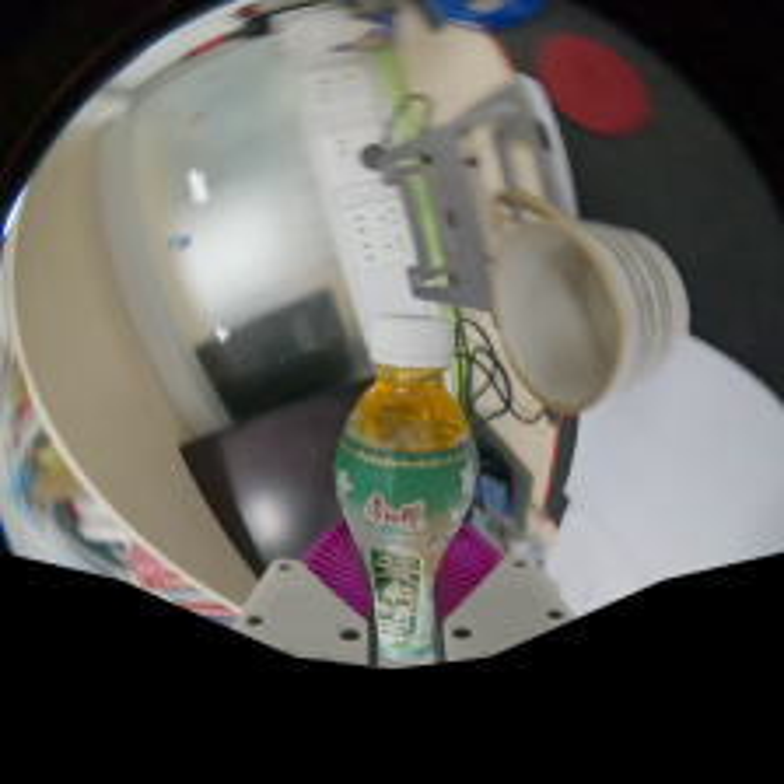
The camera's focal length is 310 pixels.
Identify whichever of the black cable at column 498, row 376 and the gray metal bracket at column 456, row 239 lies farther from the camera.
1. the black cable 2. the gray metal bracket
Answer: 1. the black cable
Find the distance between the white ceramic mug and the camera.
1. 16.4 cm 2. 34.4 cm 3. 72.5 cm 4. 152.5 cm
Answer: 1. 16.4 cm
